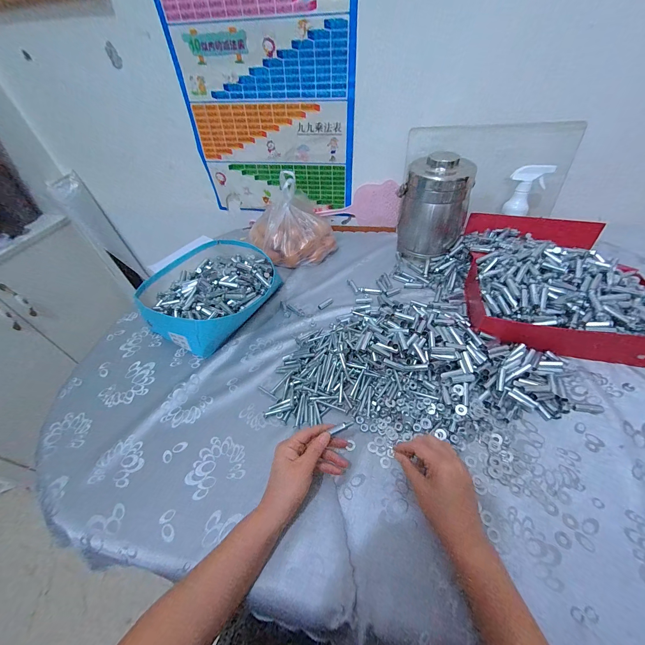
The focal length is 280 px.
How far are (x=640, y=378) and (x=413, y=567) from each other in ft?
1.63

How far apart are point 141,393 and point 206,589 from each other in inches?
13.92

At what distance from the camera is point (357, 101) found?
686mm

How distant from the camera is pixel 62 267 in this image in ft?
3.52

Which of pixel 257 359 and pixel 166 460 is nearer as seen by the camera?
pixel 166 460

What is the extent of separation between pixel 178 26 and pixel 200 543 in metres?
1.03

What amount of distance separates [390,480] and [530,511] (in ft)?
0.59

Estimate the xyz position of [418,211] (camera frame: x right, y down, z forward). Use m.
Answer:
(0.235, -0.273, 0.682)

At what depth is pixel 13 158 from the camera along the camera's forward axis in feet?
2.99

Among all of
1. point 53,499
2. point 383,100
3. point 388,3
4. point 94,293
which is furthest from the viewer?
point 94,293

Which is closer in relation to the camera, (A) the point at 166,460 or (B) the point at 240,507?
(B) the point at 240,507

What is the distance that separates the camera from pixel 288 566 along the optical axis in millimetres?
344

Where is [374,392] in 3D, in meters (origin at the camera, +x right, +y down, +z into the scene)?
(0.090, 0.121, 0.481)

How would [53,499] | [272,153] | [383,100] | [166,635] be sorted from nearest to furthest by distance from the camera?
[166,635]
[53,499]
[383,100]
[272,153]

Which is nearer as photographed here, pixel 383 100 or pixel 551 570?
pixel 551 570

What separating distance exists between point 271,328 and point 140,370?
27.8 centimetres

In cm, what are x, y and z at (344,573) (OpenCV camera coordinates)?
(2.6, 30.0, 33.1)

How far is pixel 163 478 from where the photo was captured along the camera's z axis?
1.398ft

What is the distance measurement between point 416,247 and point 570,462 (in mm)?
535

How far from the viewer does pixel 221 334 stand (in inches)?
22.49

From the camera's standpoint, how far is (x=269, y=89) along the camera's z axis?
0.71 metres

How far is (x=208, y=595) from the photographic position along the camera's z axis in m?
0.30

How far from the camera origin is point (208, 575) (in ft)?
1.00
